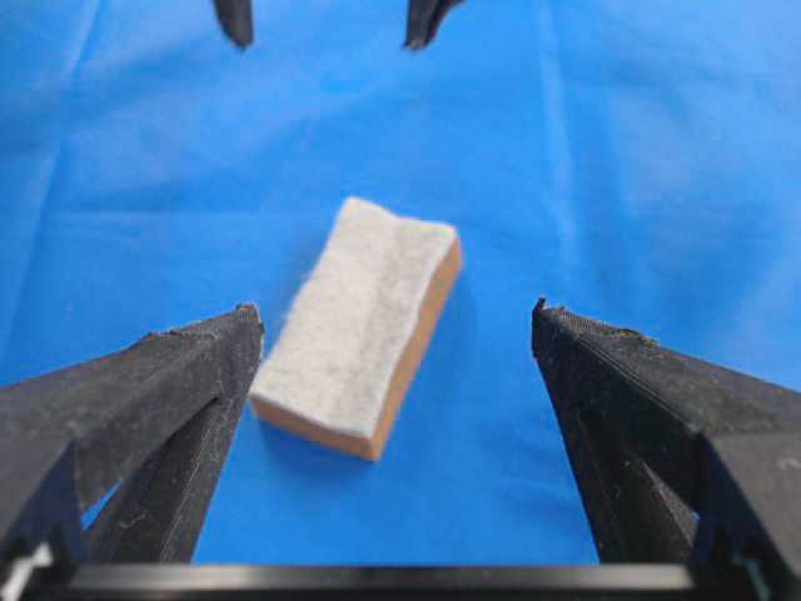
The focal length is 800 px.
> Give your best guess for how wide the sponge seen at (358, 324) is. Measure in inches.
2.4
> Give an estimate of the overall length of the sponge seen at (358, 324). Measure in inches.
4.3
